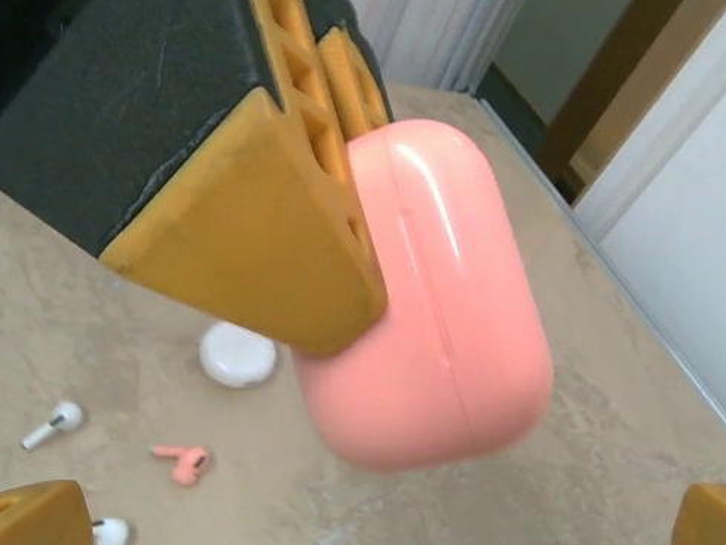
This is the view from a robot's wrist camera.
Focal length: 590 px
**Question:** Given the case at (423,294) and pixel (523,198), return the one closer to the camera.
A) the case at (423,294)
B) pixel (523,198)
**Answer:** A

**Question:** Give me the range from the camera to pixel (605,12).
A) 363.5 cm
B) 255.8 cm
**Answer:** B

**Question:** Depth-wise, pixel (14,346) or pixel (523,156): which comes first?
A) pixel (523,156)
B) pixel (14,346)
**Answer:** B

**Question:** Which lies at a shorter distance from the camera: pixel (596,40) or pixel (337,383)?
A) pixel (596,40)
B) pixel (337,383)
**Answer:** B

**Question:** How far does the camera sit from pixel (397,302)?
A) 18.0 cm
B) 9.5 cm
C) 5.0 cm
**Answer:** B

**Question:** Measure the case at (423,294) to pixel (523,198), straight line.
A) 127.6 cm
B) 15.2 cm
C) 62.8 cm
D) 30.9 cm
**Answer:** C

